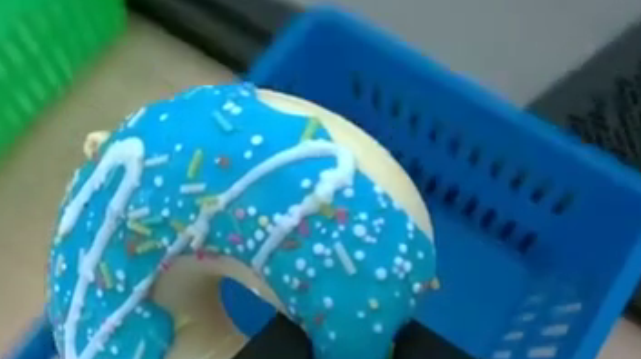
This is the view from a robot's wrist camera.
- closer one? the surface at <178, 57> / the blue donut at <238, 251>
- the blue donut at <238, 251>
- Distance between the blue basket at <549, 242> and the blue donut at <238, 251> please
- 12.6 cm
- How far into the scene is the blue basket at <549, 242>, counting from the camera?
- 18.3 cm
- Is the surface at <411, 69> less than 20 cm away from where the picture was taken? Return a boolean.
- true
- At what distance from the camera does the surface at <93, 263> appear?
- 9.8 cm
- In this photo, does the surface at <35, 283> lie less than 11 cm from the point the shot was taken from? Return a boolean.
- false
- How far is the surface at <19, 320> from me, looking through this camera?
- 19.4 cm
